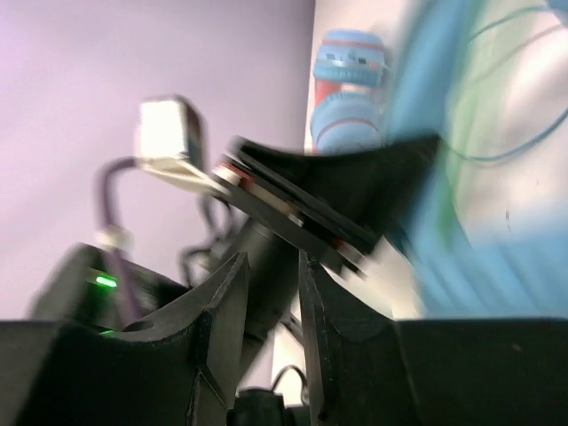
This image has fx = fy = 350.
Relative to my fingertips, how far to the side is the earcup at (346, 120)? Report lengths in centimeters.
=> Right 6.7 cm
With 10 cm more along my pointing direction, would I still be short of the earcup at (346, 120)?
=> Yes
